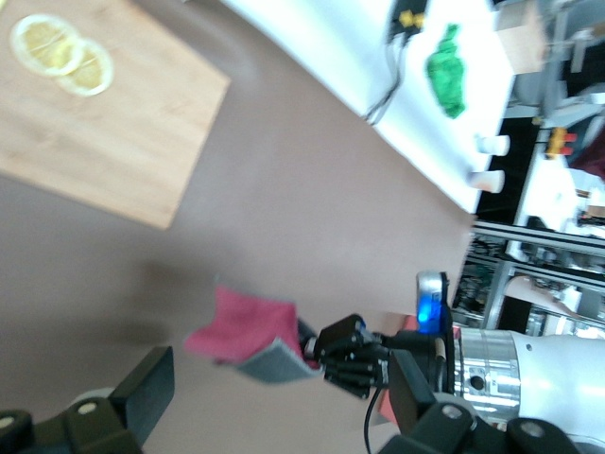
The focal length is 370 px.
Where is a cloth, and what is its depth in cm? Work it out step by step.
Position in the image: (444, 65)
Edge pixels: (443, 37), (447, 116)
Span in the image = √((447 − 443)² + (116 − 37)²) = 79 px
True span ≈ 19.9 cm
Depth = focal length × true span ÷ span in the image = 370 × 19.9 ÷ 79 = 93.2 cm
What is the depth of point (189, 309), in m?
0.570
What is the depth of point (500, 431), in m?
0.103
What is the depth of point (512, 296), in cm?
170.9
